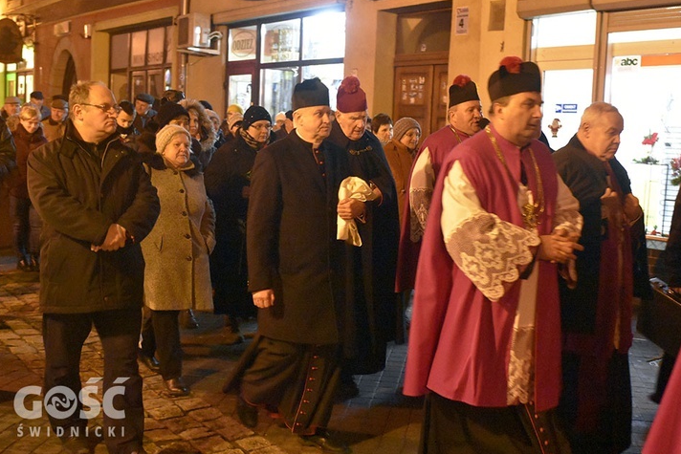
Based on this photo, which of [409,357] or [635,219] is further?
[635,219]

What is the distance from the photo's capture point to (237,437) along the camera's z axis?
533 centimetres

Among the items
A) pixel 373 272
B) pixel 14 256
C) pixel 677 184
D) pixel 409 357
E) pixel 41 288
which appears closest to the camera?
pixel 409 357

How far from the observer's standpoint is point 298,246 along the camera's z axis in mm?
5101

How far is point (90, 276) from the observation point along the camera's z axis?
184 inches

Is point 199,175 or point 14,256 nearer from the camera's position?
point 199,175

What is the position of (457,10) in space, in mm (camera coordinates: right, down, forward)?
(1665, -3085, 12498)

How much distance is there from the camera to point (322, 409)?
5.17m

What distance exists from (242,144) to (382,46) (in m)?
6.95

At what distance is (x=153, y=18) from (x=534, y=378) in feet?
59.9

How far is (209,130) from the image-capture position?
8.46 m

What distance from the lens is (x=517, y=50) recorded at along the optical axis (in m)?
11.5

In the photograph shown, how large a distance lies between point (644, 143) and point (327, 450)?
6711mm

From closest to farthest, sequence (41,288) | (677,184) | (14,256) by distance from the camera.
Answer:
(41,288)
(677,184)
(14,256)

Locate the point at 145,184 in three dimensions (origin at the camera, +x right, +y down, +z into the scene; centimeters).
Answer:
(-110, -24, 494)

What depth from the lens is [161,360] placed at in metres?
6.15

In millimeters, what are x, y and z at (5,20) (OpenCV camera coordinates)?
(-8204, -5056, 21477)

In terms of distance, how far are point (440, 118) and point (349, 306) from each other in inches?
339

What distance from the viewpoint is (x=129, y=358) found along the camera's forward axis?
4.85m

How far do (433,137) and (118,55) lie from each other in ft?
61.5

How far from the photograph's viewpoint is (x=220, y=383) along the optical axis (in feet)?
21.2

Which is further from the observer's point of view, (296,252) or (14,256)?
(14,256)

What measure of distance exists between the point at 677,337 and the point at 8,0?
29.4 metres
